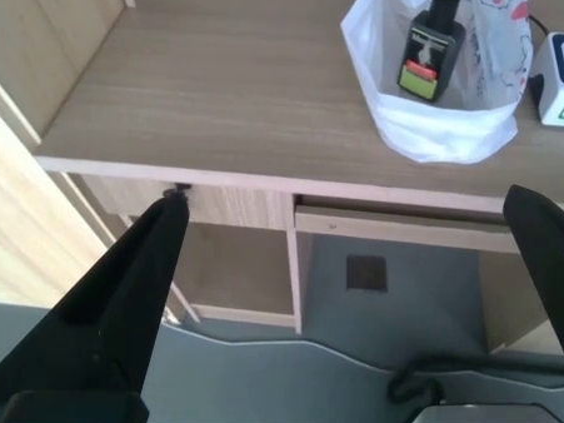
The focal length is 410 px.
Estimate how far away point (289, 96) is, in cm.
53.1
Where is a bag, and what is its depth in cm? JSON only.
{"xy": [454, 130], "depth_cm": 41.6}
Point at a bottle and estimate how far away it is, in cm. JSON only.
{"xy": [435, 38], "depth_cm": 46.3}
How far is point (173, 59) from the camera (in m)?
0.569
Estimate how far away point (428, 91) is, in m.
0.517
